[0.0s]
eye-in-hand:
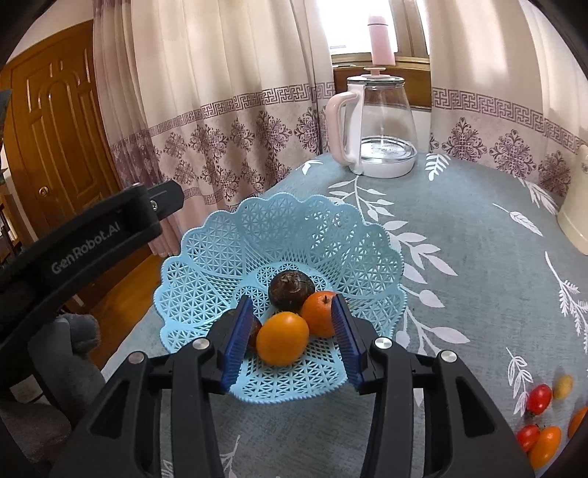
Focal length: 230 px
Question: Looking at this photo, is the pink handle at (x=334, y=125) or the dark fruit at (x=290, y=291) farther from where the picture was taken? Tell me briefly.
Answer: The pink handle is further.

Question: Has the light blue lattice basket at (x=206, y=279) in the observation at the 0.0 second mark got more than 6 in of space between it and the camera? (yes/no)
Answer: yes

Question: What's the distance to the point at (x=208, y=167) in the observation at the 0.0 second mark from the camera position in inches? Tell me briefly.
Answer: 36.5 in or so.

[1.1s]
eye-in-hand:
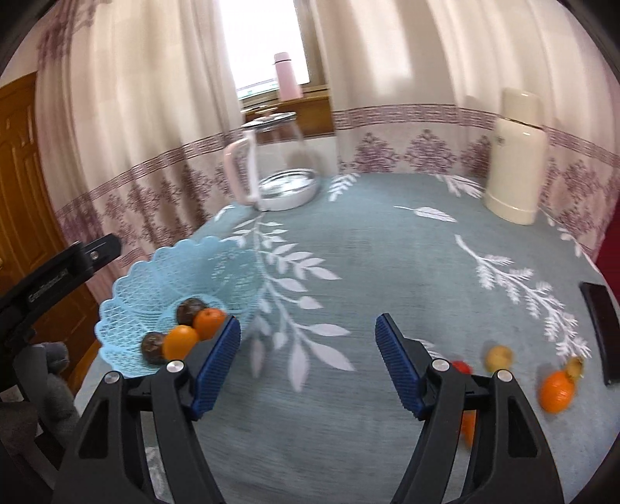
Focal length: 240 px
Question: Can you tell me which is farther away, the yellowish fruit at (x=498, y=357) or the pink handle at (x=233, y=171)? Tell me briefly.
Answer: The pink handle is further.

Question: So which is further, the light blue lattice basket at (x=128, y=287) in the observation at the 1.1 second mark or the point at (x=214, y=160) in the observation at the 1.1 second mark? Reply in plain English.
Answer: The point at (x=214, y=160) in the observation at the 1.1 second mark, by depth.

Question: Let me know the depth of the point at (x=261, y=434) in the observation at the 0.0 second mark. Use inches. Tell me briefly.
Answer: I'd estimate 4.9 in.

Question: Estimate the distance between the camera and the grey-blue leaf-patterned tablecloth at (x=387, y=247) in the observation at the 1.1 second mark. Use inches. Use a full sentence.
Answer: The grey-blue leaf-patterned tablecloth at (x=387, y=247) in the observation at the 1.1 second mark sits about 12.5 in away.

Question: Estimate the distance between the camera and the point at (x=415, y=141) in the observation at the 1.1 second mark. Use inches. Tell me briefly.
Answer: Its depth is about 20.5 in.

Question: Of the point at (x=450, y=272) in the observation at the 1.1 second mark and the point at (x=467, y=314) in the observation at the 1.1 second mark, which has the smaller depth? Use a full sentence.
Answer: The point at (x=467, y=314) in the observation at the 1.1 second mark is the nearer one.

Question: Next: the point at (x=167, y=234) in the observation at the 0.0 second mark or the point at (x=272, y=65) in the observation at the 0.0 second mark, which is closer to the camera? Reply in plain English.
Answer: Closer: the point at (x=272, y=65) in the observation at the 0.0 second mark

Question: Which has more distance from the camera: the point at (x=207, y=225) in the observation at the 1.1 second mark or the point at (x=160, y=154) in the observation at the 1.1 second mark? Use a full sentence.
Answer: The more distant is the point at (x=160, y=154) in the observation at the 1.1 second mark.

